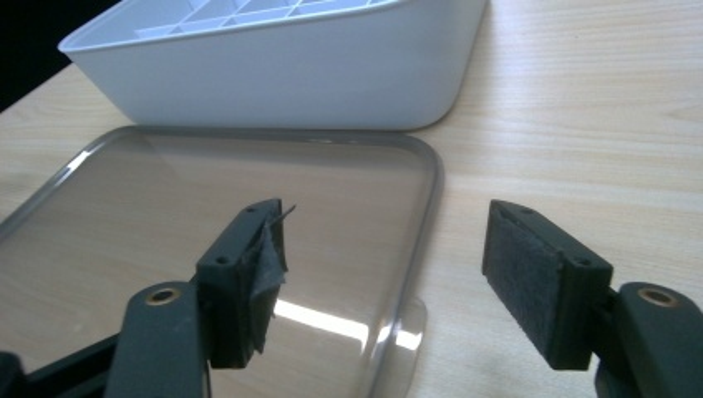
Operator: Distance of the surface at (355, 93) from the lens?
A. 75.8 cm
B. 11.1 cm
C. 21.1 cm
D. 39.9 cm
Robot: C
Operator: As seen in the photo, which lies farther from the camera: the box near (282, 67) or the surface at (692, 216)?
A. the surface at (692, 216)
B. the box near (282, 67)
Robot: B
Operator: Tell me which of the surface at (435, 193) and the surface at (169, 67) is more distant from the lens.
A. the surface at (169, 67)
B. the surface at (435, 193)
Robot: A
